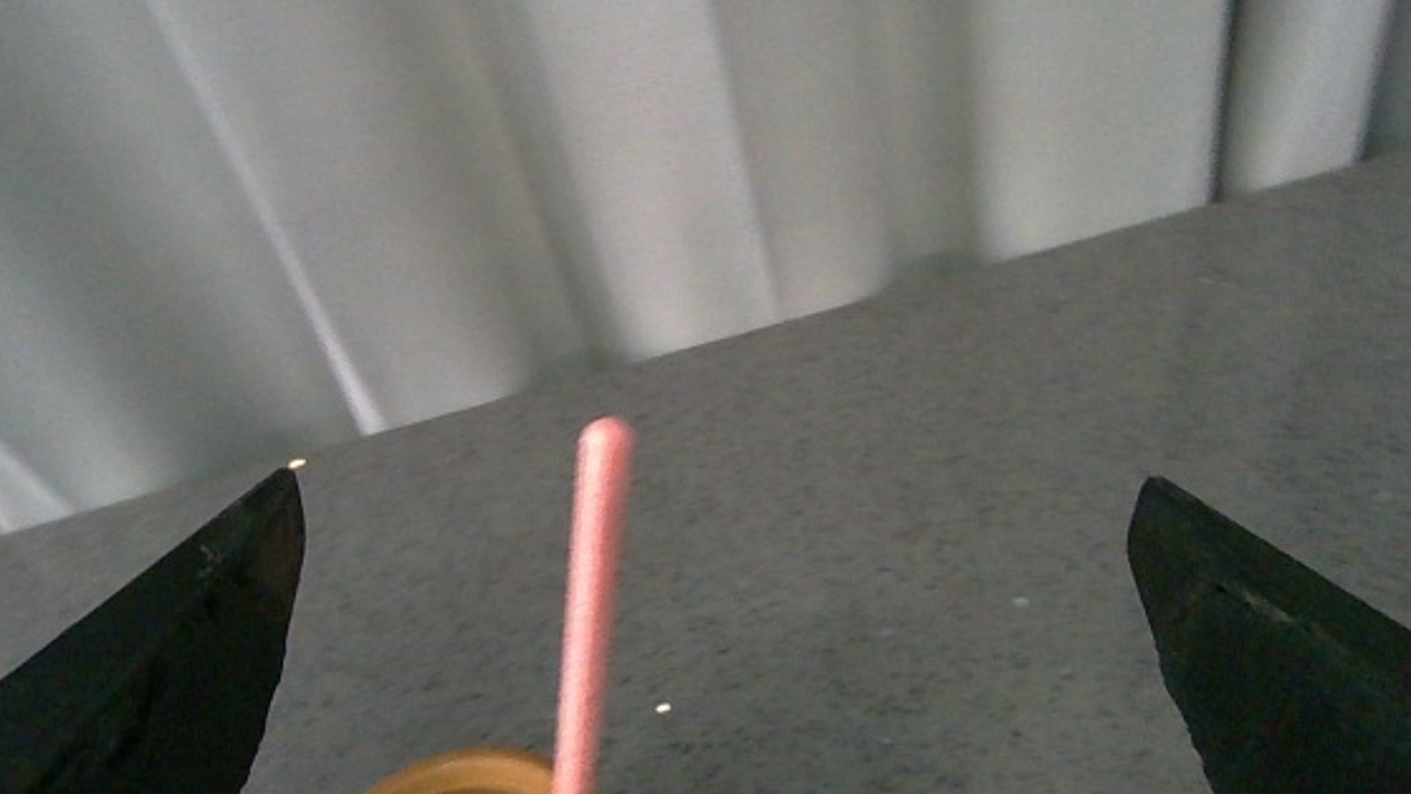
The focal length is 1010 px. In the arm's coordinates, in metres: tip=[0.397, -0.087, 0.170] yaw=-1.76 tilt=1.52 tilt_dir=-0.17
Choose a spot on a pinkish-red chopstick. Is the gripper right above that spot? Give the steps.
Pinkish-red chopstick: pixel (587, 628)
Spot straight below the gripper: below the image
Offset right in the image ≈ -0.030 m
Offset up in the image ≈ 0.038 m
Image right, in the arm's axes = (cos(yaw), sin(yaw)) = (cos(-1.76), sin(-1.76)) = (-0.188, -0.982)
Image up, in the arm's axes = (-sin(yaw), cos(yaw)) = (0.982, -0.188)
Move = offset right * image right + offset up * image up = -0.030 * (-0.188, -0.982) + 0.038 * (0.982, -0.188) = (0.043, 0.022) m
New position = tip + move = (0.397, -0.087) + (0.043, 0.022) = (0.440, -0.065) m
Distance to move = sqrt(0.043^2 + 0.022^2) = 0.048 m
Lined up (within 0.02 m)? 0.048 >= 0.02, so no
